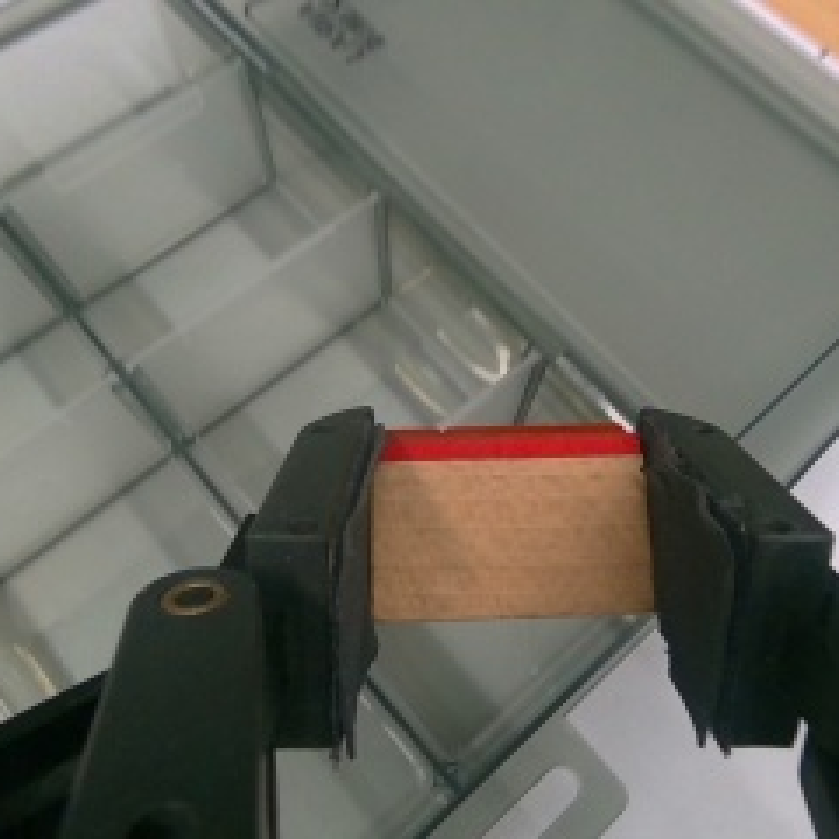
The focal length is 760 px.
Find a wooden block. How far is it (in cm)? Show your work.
Position in the image: (508, 505)
Opposite edges: (508, 432), (513, 617)
Size in the image = √((513 − 508)² + (617 − 432)²) = 185 px
Actual size ≈ 2.1 cm
Distance from the camera = focal length × actual size ÷ size in the image = 760 × 2.1 ÷ 185 = 8.6 cm
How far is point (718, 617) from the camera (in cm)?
6.9
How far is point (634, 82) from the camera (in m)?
0.221
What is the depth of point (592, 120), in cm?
21.4
